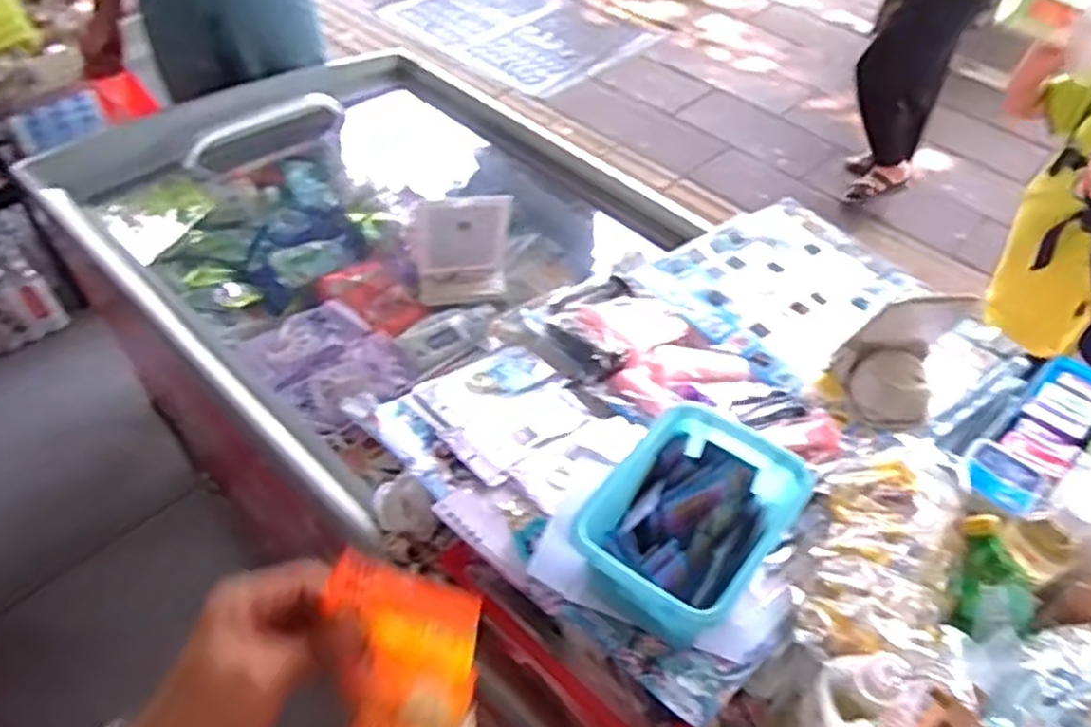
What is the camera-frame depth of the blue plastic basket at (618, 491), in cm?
67.9
